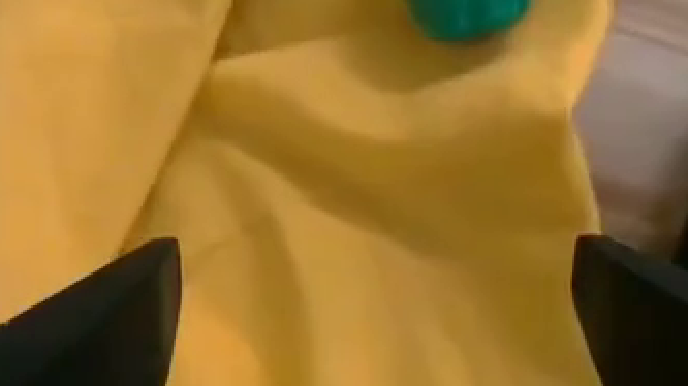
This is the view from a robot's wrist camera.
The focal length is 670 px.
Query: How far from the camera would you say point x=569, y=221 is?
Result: 19.7 centimeters
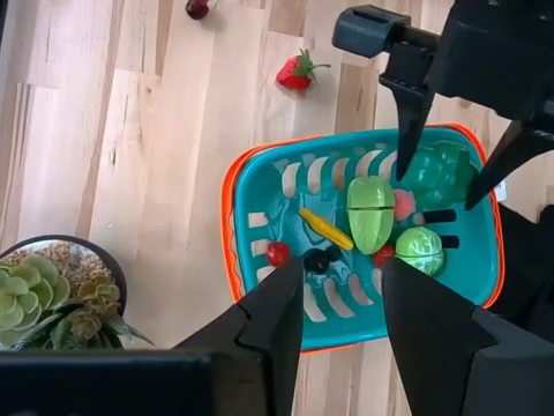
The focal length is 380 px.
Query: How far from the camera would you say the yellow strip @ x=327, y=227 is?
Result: 37.5 centimeters
